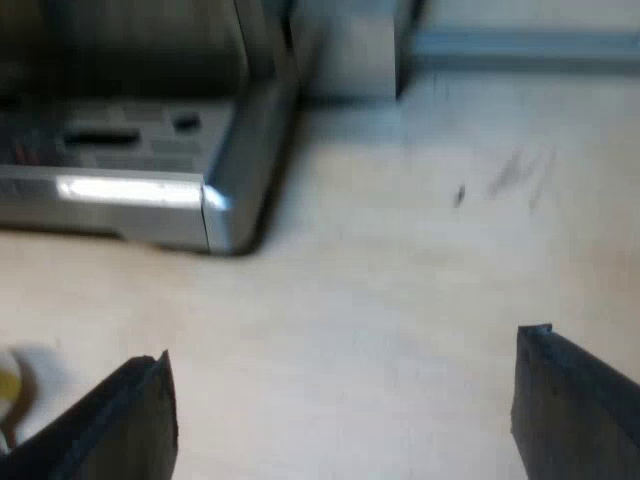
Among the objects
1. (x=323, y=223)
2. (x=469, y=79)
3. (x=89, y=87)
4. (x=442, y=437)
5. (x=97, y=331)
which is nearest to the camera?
(x=442, y=437)

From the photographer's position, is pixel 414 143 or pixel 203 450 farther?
pixel 414 143

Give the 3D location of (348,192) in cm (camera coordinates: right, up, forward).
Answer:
(1.4, 4.2, 44.0)

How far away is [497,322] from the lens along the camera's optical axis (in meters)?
0.362

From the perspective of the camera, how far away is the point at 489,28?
49.8 cm

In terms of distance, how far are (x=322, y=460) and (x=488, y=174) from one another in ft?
0.755

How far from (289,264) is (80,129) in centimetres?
17.5

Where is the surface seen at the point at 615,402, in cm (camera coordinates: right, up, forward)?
(3.7, -2.0, 8.0)

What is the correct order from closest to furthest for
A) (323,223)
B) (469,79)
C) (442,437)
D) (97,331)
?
(442,437), (97,331), (323,223), (469,79)

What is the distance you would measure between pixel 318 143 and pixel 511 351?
8.61 inches

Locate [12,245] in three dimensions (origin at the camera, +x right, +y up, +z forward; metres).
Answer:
(-0.228, 0.004, 0.444)

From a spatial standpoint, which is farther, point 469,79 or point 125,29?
point 469,79

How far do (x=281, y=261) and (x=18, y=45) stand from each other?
0.882 feet

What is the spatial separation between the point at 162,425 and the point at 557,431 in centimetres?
6.4

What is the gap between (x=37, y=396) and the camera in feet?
1.203

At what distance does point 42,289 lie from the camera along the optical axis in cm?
41.6

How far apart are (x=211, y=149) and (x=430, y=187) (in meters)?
0.154

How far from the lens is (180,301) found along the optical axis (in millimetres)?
398

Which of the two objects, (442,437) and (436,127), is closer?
(442,437)

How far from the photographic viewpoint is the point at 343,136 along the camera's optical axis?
0.476 m

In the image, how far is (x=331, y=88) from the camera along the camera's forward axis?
49.0 cm

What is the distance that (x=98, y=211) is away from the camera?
0.399 metres

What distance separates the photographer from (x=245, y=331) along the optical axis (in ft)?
1.240
